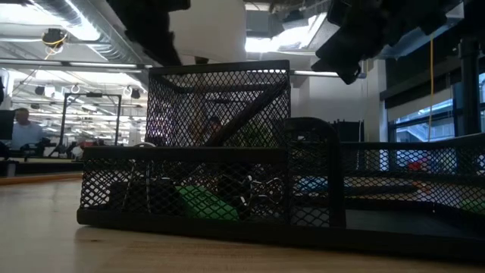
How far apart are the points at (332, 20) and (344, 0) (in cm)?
4.4
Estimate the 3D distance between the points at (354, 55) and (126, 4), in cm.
33.4
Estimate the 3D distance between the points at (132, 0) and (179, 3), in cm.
12.0
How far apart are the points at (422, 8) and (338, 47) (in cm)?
14.9
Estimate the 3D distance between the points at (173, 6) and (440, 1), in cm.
41.7
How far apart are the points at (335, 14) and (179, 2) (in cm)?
25.2
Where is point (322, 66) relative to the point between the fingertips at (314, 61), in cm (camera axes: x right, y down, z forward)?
1.6, 0.3, 1.5
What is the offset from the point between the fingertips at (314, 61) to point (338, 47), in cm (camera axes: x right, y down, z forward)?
2.5, -1.3, -2.4
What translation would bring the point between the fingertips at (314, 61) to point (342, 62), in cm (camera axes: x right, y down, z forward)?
4.9, -0.5, 2.1
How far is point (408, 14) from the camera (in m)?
0.36
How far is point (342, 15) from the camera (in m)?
0.40
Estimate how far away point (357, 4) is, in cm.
37.0
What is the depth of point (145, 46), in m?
0.34
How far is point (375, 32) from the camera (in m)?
0.32
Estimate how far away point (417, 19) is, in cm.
36.7
